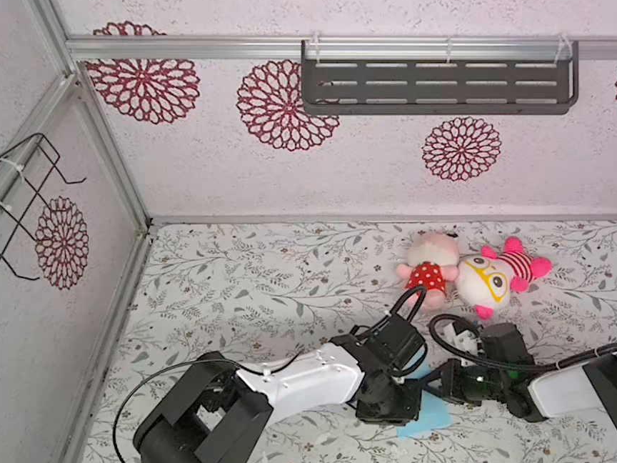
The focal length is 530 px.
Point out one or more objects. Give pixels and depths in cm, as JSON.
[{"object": "yellow face plush doll", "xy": [486, 280], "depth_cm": 102.3}]
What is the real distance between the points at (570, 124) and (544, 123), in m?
0.054
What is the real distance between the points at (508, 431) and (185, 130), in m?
0.862
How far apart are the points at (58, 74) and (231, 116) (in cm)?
30.7
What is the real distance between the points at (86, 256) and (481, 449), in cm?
83.6
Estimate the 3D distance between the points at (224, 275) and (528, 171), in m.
0.708
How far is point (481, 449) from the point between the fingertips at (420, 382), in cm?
15.6
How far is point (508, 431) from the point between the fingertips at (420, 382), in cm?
17.4
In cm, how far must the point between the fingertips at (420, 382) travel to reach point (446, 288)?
20.2
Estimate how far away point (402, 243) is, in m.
1.201
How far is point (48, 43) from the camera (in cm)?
91.5
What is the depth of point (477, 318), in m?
1.036
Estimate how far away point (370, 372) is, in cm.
66.8
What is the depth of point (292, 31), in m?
0.941
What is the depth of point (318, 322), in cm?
105.9
